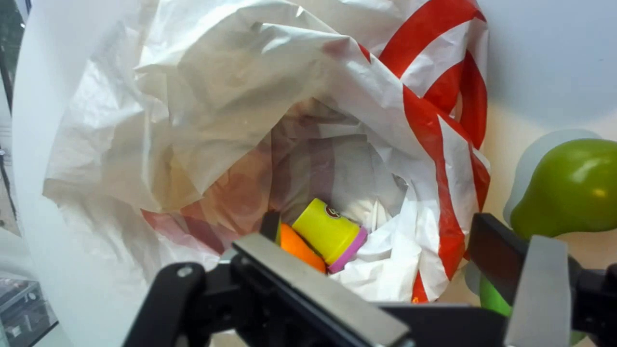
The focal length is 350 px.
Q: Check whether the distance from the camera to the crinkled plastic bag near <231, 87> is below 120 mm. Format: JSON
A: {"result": false}
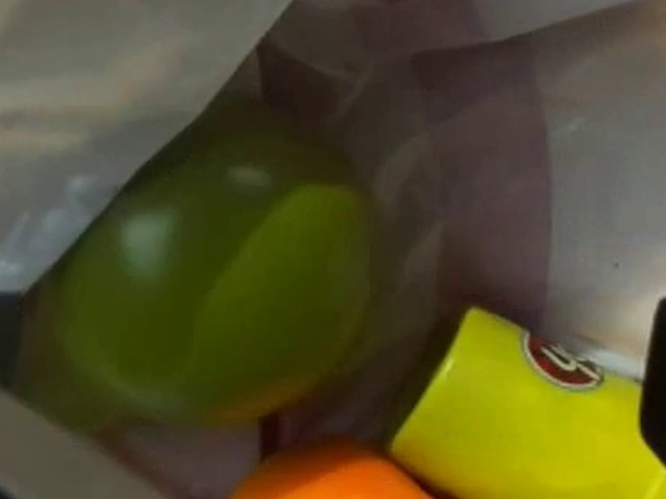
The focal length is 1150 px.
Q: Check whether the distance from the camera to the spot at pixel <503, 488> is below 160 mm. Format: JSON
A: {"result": false}
